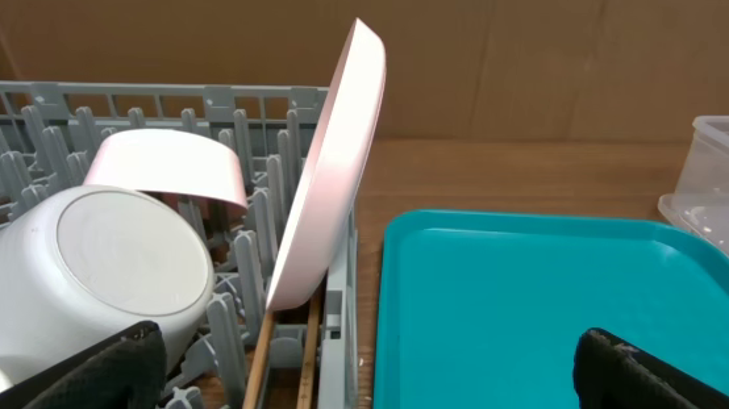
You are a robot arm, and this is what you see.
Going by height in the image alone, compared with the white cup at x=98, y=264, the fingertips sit lower.
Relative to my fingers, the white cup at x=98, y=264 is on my left.
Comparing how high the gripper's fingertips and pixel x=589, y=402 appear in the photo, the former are higher.
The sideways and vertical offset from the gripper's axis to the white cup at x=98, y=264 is 5.1 inches to the left and 1.8 inches down.
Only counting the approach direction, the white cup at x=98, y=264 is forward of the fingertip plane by 3.7 inches.
